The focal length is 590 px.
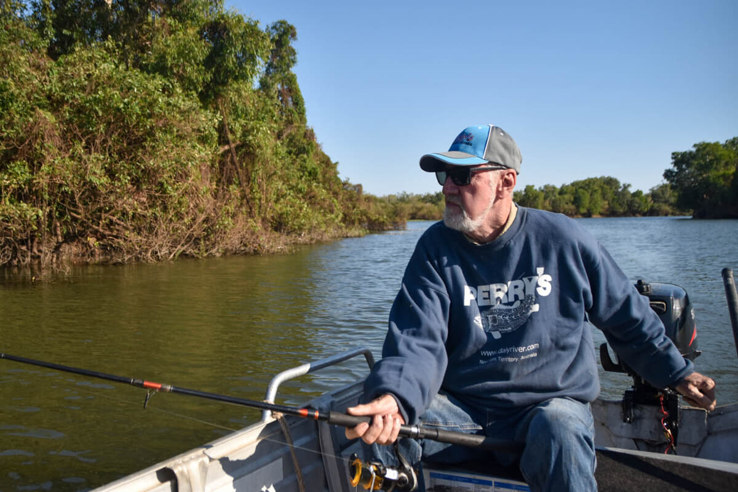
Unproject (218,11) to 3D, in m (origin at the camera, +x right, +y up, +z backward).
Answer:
(-5.45, 8.47, -21.39)

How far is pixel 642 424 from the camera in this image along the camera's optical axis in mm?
3383

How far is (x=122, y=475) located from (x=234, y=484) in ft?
7.98

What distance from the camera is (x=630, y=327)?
2.66 meters

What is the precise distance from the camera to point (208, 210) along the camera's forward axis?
64.0 ft

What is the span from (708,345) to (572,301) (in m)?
7.57

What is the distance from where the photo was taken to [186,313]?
10594 mm

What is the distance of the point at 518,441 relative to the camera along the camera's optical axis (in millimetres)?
2344

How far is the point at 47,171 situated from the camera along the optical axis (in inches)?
564

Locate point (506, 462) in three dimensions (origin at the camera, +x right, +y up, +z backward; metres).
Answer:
(0.57, -0.90, -2.48)

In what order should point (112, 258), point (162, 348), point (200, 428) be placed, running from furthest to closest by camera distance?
1. point (112, 258)
2. point (162, 348)
3. point (200, 428)

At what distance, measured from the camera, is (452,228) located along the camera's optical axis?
2.65m

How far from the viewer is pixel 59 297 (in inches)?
460

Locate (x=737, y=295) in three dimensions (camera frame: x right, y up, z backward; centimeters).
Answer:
(198, -27, -319)

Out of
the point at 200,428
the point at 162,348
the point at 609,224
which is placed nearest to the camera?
the point at 200,428

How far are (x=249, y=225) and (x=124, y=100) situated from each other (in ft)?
26.2

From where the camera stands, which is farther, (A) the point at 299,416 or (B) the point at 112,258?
(B) the point at 112,258

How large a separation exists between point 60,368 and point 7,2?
1870cm

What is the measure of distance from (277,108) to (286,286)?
15.1m

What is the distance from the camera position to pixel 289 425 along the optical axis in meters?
2.68

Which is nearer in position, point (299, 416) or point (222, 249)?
point (299, 416)

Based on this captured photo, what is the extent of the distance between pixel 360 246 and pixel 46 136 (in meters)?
18.3

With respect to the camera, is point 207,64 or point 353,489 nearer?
point 353,489
